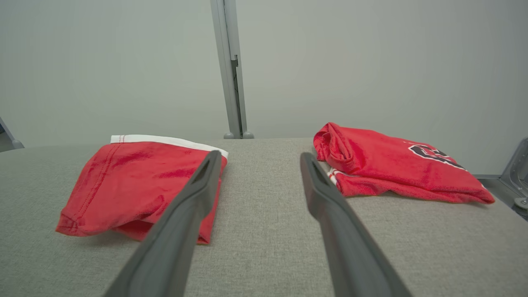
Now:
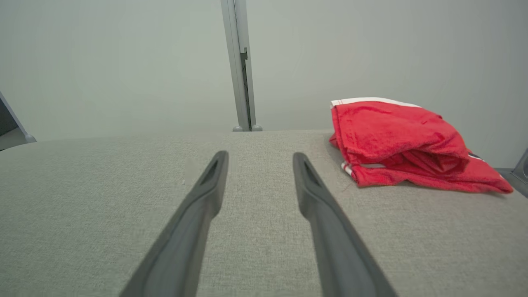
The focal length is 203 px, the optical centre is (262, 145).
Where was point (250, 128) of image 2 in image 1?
[241, 135]
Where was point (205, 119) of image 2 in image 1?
[196, 126]
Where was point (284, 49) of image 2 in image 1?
[274, 57]
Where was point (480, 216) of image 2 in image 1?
[462, 227]
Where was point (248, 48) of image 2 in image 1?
[239, 55]
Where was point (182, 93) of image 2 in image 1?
[173, 100]
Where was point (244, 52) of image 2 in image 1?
[235, 59]
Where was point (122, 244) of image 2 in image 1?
[99, 258]
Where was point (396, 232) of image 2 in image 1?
[378, 244]
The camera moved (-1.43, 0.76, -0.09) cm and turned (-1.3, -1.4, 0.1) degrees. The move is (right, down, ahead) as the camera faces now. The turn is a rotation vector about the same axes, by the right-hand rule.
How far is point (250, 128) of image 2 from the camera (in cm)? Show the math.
Same point in image 1: (241, 135)
Lens distortion: small
With the camera's turn undone = (241, 135) rotated by (1.3, 1.4, -0.1) degrees = (246, 130)
Shift in x = 246 - 250 = -4 px, too small to triangulate
Depth by eye: about 76.6 cm
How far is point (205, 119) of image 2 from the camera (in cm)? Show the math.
Same point in image 1: (196, 126)
Lens distortion: small
With the camera's turn undone = (196, 126) rotated by (1.3, 1.4, -0.1) degrees = (201, 122)
Shift in x = 201 - 205 = -4 px, too small to triangulate
Depth by eye: about 74.6 cm
